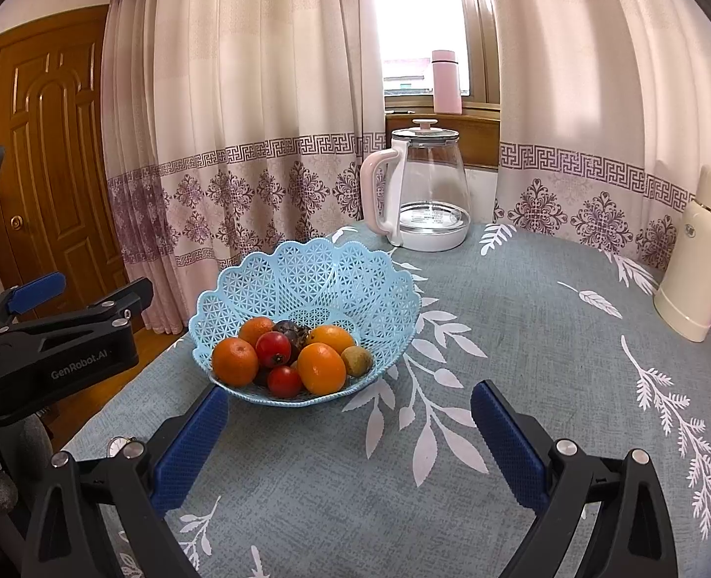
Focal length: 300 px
Operator: From the surface at (196, 235), how far is the surface at (460, 225)? Roughly is fine.
Robot: 108 cm
Operator: Depth to the surface at (353, 357), please. Roughly is fine.
Robot: 24 cm
Operator: please estimate depth for the surface at (117, 321)
Roughly is fine.
Robot: 10 cm
Operator: What distance is the surface at (196, 235) from the camera at? Roughly is fine.
Robot: 114 cm
Operator: Of the surface at (540, 193) and the surface at (579, 284), which has the smaller depth?
Robot: the surface at (579, 284)
Operator: Compared with the surface at (460, 225), is the surface at (361, 373) farther from the camera?
Robot: no
Operator: What is the distance between the surface at (361, 373) and the surface at (579, 284), measured point to point? Roughly is fine.
Robot: 35 cm
